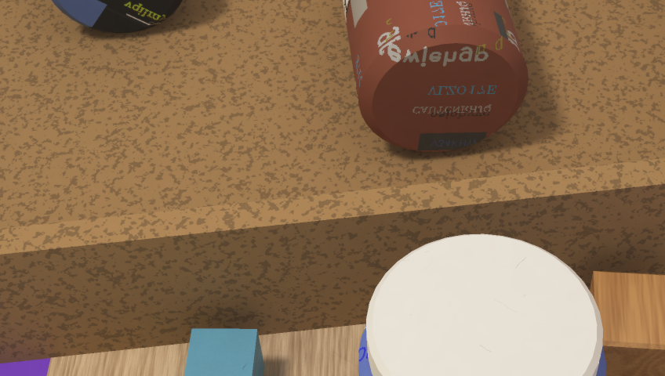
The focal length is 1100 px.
Q: Is point (562, 255) nearer the camera than point (608, 10), or is it the reverse?
(1) point (608, 10)
(2) point (562, 255)
A: 2
Q: So how far is point (217, 273) from point (48, 245)?
(1) 3.2 cm
(2) 7.0 cm
A: 2
Q: How far is point (202, 43) from where the picture was taken?
(1) 34.3 cm
(2) 117.0 cm
(3) 63.3 cm
A: 3
Q: Estimate depth: point (217, 273).
(1) 80.4 cm
(2) 46.3 cm
(3) 15.3 cm
(4) 26.6 cm
A: 2
Q: How far off is point (29, 227) from whoever took this picture?
(1) 45.0 cm
(2) 9.9 cm
(3) 21.1 cm
A: 1
Q: Is point (48, 245) more distant from the camera than 20 cm?
(1) Yes
(2) No
A: 1
Q: If I drew a straight line from point (608, 10) to point (29, 227), how long would it be?
(1) 55.4 cm
(2) 35.5 cm
A: 2
